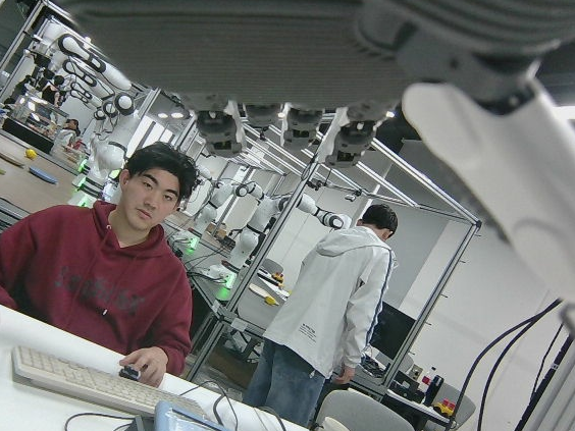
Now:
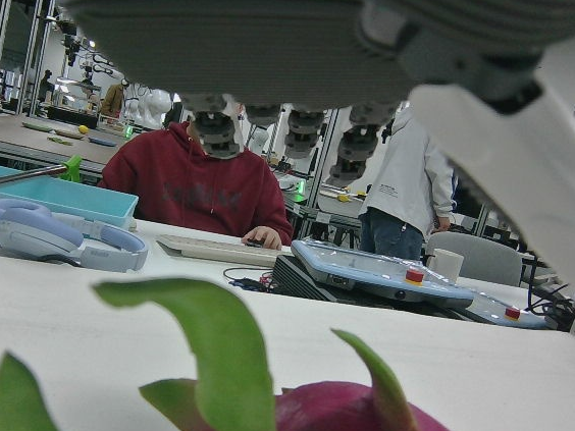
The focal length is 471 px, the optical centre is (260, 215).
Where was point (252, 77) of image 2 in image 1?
on the gripper
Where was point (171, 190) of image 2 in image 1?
[68, 277]
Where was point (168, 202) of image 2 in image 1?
[60, 290]
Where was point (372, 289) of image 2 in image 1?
out of view
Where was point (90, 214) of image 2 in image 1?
out of view
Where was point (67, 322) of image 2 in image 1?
out of view
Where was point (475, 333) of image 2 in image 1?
out of view
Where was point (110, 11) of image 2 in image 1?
on the gripper
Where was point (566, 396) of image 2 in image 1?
out of view
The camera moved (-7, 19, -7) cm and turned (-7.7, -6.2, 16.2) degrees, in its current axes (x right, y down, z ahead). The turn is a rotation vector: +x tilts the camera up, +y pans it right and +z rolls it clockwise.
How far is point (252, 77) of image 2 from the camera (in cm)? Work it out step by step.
Match in image 1: it moves with the camera, so can't triangulate
Estimated depth ≈ 10.3 cm
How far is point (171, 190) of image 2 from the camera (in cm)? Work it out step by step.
Match in image 1: (68, 277)
Lens distortion: small
Without the rotation = (68, 277) rotated by (7.7, 6.2, -16.2) degrees = (142, 255)
Parallax in y = 255 − 190 = 65 px
Pixels from centre = 255 − 215 = 40 px
Depth = (focal length × move down − pixels from centre × move ahead) / parallax = (471 × 19 − 40 × (-7)) / 65 = (8949 − (-280)) / 65 = 9229 / 65 = 142.0 cm
